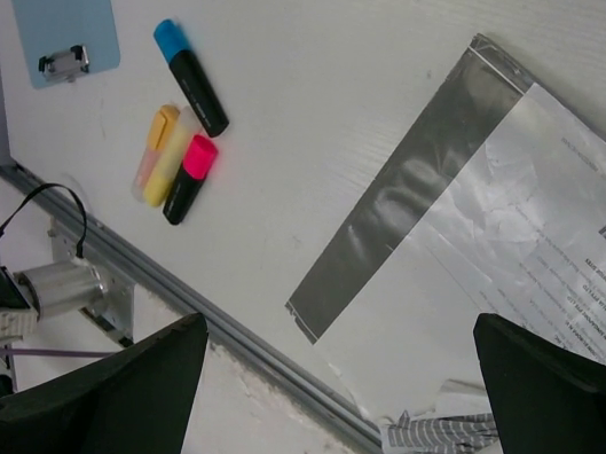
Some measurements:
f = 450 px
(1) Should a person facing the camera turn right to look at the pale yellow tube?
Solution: yes
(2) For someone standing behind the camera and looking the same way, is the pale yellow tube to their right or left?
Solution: left
